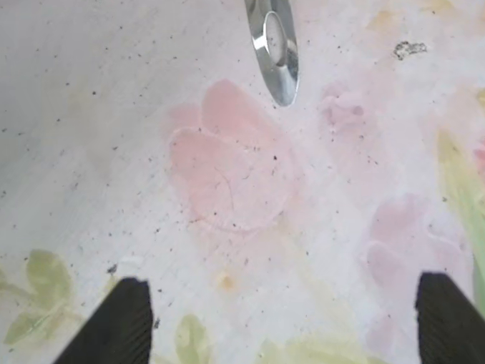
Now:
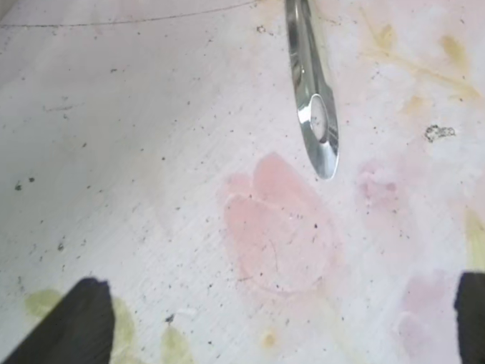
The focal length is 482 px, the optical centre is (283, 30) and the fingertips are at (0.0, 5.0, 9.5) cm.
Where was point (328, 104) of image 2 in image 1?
[285, 23]
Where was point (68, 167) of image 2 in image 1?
out of view
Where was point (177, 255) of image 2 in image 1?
[117, 200]
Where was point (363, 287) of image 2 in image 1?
[328, 218]
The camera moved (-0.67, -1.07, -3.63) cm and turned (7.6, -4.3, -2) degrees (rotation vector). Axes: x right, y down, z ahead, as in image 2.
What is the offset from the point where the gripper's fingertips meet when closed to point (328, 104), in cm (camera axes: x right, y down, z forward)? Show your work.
In image 1: (285, 23)
Lens distortion: small, but non-square pixels can throw off triangulation
Depth ≈ 26.8 cm
Right of the camera ≈ 2.5 cm
Down from the camera ≈ 3.8 cm
Offset = (right, down, depth) − fingertips = (2.5, 3.8, 26.8) − (0.0, 5.0, 9.5) = (2.5, -1.2, 17.3) cm
Between the fingers? no
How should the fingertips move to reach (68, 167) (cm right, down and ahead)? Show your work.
In image 1: out of view, so can't triangulate
Depth ≈ 24.1 cm
Right of the camera ≈ -10.8 cm
Down from the camera ≈ 6.4 cm
Offset = (right, down, depth) − fingertips = (-10.8, 6.4, 24.1) − (0.0, 5.0, 9.5) = (-10.8, 1.4, 14.6) cm
Between the fingers? no
